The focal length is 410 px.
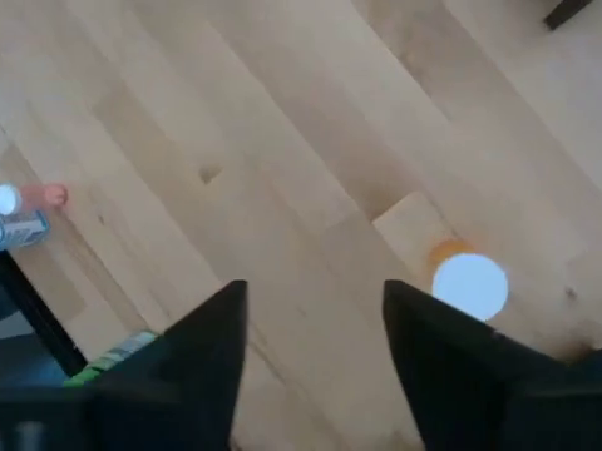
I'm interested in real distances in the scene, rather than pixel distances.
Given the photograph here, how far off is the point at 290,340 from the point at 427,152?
200 millimetres

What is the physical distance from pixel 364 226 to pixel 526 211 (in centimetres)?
12.0

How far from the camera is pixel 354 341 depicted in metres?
0.353

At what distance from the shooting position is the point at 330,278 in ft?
1.144

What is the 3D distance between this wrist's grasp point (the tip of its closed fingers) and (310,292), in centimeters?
24.9

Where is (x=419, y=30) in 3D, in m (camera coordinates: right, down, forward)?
(0.088, -0.146, 0.303)

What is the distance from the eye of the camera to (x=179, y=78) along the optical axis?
13.94 inches

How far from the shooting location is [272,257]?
0.359 metres

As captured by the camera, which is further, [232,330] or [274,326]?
[274,326]

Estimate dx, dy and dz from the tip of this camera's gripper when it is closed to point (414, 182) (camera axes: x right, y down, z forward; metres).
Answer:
(0.084, -0.052, 0.211)

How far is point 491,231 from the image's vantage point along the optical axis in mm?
313

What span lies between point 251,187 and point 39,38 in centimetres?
26.6

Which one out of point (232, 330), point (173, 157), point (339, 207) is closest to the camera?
point (232, 330)

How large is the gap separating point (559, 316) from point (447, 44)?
0.221 meters

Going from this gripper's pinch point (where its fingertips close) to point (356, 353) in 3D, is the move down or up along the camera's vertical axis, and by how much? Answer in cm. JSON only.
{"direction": "down", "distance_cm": 9.4}

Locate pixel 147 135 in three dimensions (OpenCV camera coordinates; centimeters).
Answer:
(-14.5, -8.4, 37.0)

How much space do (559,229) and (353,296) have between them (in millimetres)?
163

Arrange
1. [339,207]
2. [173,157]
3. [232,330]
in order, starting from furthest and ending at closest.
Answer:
[173,157]
[339,207]
[232,330]

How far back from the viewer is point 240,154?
1.152ft

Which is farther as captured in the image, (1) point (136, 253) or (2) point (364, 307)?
(1) point (136, 253)

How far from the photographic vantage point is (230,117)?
0.348 m

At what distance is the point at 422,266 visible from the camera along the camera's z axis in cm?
32.9

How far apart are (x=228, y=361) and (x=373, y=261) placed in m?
0.270

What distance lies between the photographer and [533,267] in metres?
0.310

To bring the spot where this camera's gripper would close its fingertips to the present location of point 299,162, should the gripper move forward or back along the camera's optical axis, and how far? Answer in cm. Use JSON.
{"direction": "forward", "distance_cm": 23.1}

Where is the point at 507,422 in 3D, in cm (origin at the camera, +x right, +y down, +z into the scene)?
(3.1, 3.0, 6.2)
